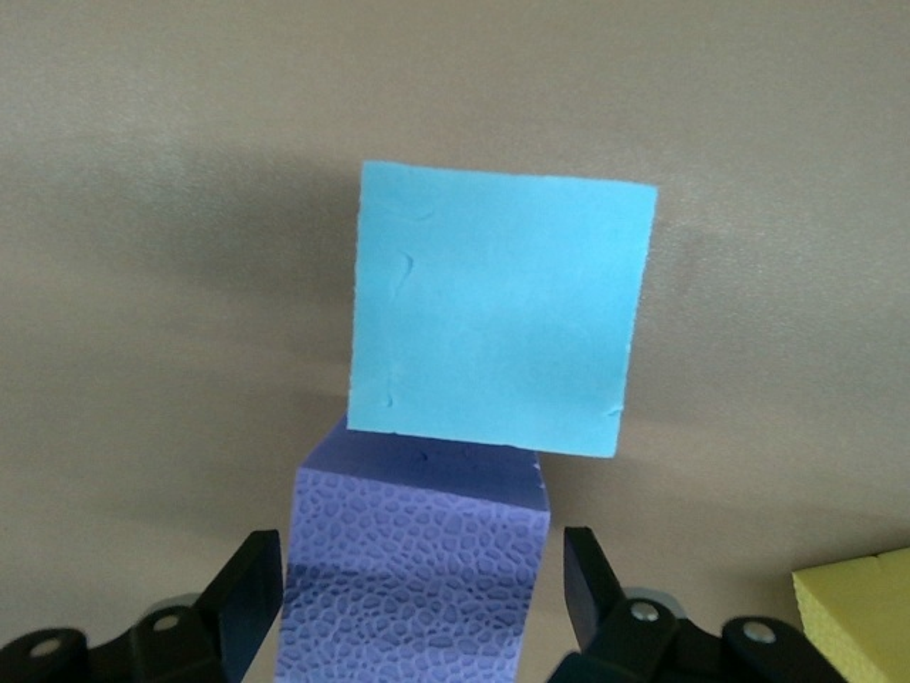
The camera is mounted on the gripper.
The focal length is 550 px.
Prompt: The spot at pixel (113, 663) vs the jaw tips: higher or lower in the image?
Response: lower

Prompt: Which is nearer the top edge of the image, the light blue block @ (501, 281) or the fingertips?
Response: the light blue block @ (501, 281)

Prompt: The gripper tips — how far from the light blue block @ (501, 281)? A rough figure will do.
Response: approximately 89 mm

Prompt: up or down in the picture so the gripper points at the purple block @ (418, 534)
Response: up

